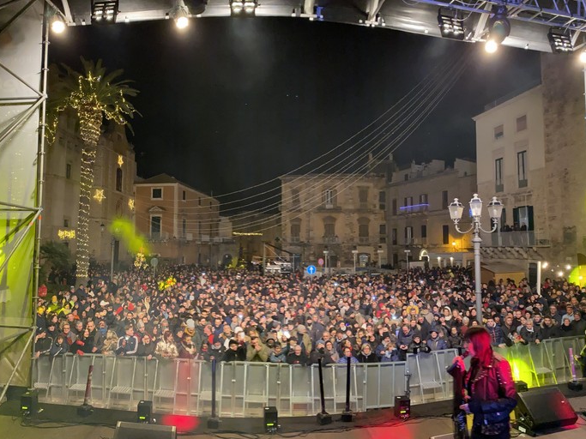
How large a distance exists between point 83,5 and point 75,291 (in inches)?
438

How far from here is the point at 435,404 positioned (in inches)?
291

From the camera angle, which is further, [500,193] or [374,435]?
[500,193]

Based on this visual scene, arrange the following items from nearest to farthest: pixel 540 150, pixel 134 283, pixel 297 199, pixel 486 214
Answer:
pixel 134 283
pixel 540 150
pixel 486 214
pixel 297 199

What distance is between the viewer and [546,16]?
781 cm

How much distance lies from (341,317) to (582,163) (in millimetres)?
17299

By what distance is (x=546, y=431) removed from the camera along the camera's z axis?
5763 mm

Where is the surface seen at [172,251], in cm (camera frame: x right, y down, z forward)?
(-1391, 371, 4694)

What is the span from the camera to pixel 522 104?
25.7 metres

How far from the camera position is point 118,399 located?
725 centimetres

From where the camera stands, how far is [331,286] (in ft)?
61.0

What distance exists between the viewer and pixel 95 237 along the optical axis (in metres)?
32.3

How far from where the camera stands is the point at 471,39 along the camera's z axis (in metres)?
7.57

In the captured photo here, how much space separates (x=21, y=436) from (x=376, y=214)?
47.5 m

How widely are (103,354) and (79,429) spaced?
5.00 ft

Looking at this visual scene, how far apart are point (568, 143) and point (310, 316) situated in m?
18.8

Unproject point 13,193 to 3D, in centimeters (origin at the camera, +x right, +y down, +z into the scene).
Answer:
(-408, -38, 592)

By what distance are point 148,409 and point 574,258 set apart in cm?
2226

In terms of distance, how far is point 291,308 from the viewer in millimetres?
13242

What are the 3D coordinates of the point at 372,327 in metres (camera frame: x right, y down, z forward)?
(1.90, 2.59, 9.84)

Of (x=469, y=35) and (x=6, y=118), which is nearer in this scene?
(x=6, y=118)

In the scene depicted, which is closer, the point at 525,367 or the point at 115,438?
the point at 115,438

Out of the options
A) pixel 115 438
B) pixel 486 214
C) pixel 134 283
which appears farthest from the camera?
pixel 486 214
